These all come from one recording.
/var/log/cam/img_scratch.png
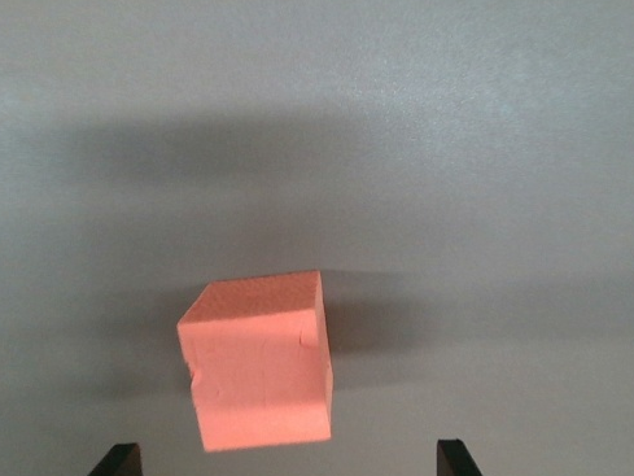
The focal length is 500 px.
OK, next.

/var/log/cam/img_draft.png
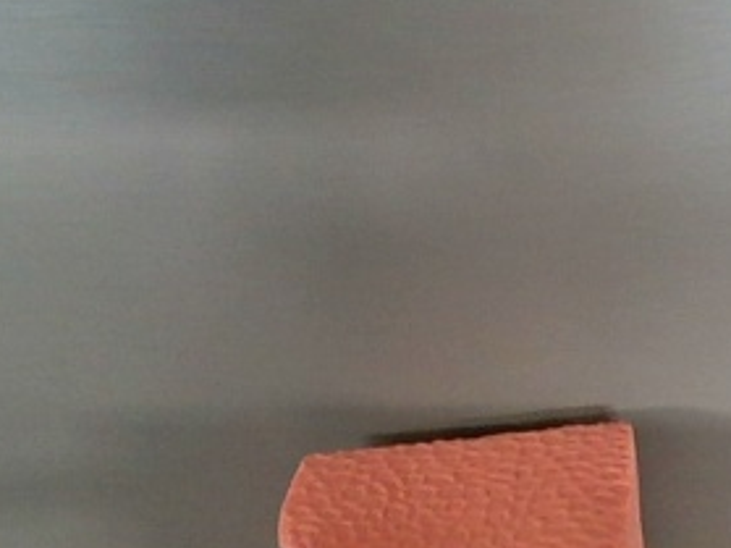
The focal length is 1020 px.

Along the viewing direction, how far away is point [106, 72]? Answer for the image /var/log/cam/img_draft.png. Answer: Roughly 19.4 centimeters from the viewpoint.
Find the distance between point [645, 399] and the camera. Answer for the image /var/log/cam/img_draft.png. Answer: That's 18.5 centimeters.
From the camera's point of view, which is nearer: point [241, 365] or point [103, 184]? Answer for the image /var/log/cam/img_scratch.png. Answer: Point [241, 365].
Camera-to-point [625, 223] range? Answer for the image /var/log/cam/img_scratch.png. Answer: Looks like 26.0 centimeters.
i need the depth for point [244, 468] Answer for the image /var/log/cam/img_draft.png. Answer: It's about 21.0 centimeters away.
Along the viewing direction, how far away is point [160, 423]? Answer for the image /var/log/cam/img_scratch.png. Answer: That's 29.5 centimeters.
